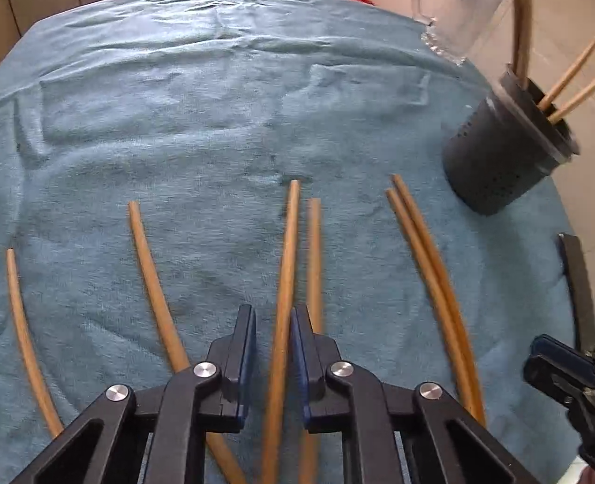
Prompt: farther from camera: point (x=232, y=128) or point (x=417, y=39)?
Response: point (x=417, y=39)

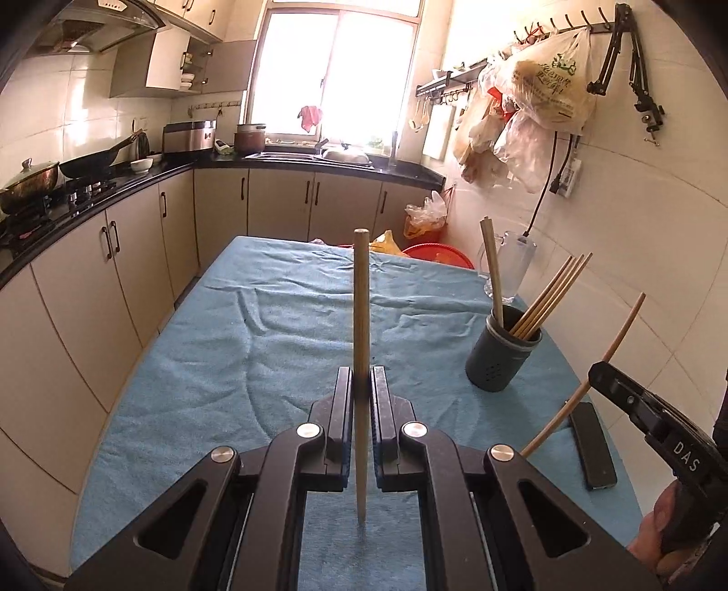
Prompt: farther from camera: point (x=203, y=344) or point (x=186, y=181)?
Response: point (x=186, y=181)

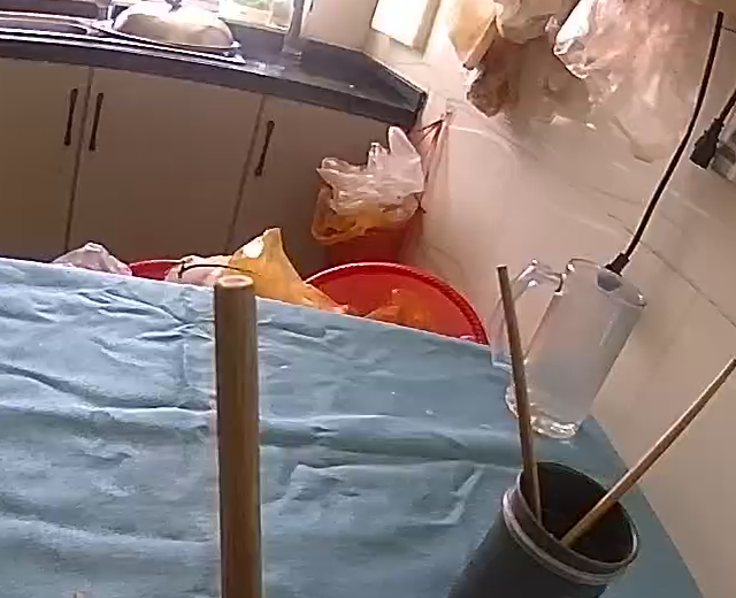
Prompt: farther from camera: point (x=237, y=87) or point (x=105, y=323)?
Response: point (x=237, y=87)

